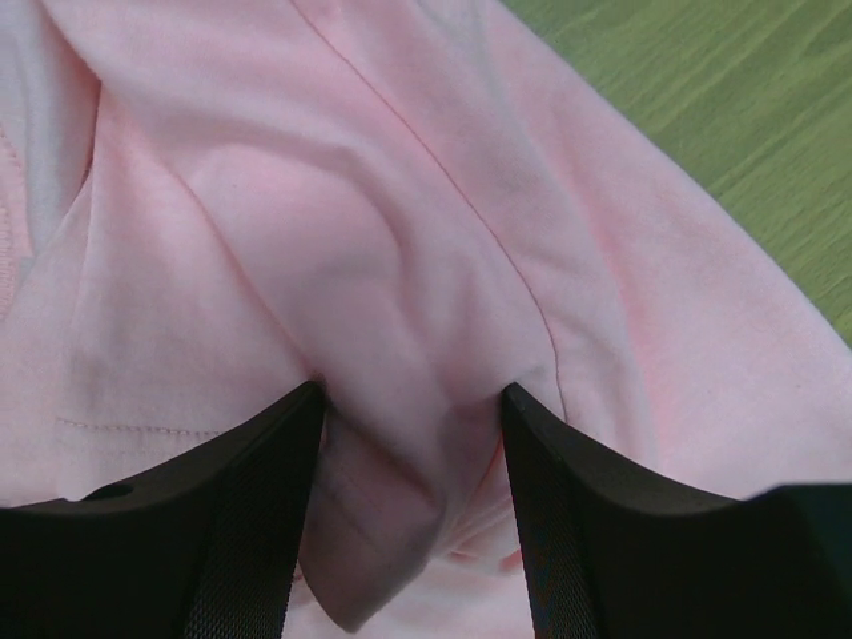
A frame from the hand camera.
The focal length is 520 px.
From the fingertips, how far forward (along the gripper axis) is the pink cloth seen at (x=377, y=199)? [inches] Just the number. 1.1
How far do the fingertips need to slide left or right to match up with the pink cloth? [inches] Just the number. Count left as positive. 0.3
